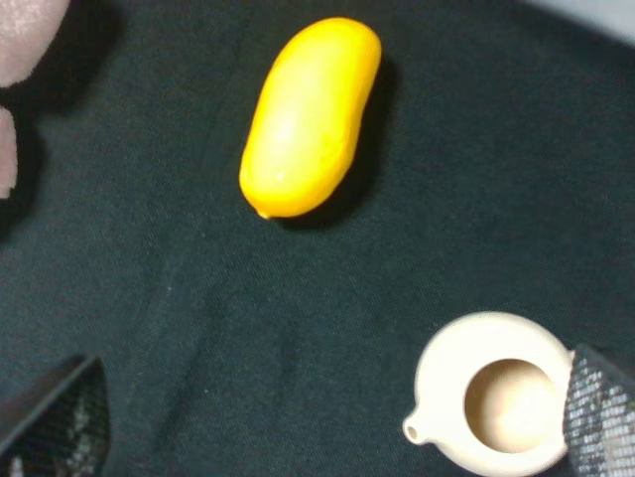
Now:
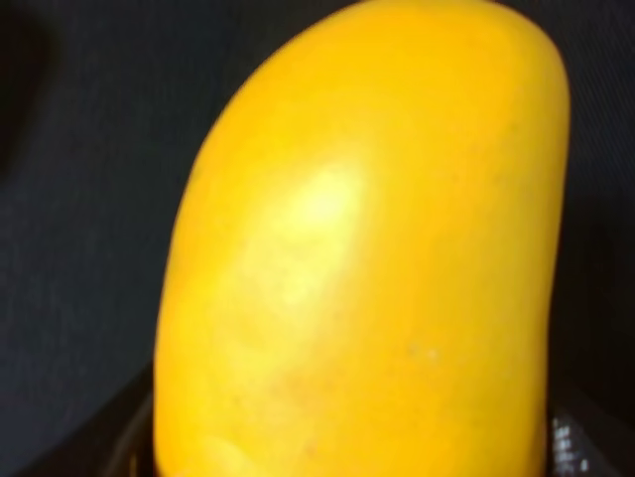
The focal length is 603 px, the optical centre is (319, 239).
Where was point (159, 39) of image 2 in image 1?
[196, 23]
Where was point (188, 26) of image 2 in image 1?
[216, 15]
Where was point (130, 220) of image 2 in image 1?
[163, 144]
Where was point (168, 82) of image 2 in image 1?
[199, 52]
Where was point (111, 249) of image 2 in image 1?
[147, 165]
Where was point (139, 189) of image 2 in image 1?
[171, 123]
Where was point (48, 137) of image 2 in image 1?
[110, 84]
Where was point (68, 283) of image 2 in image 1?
[112, 189]
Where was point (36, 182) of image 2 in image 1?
[97, 115]
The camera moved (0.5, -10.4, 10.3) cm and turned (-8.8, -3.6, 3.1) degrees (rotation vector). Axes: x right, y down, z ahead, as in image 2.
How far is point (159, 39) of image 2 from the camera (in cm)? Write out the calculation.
In image 1: (196, 23)
Lens distortion: small
Corrected for the turn = (196, 23) rotated by (8.8, 3.6, -3.1) degrees = (213, -79)
Shift in y = -79 − 39 = -118 px
Pixels from centre = -79 − 239 = -318 px
Depth = (focal length × move down − pixels from centre × move ahead) / shift = (603 × (-10.4) − (-318) × 10.3) / (-118) = (-6271.2 − (-3275.4)) / (-118) = -2995.8 / (-118) = 25.4 cm
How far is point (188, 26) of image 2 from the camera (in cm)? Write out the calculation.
In image 1: (216, 15)
Lens distortion: small
Corrected for the turn = (216, 15) rotated by (8.8, 3.6, -3.1) degrees = (233, -89)
Shift in y = -89 − 26 = -115 px
Pixels from centre = -89 − 239 = -328 px
Depth = (focal length × move down − pixels from centre × move ahead) / shift = (603 × (-10.4) − (-328) × 10.3) / (-115) = (-6271.2 − (-3378.4)) / (-115) = -2892.8 / (-115) = 25.2 cm
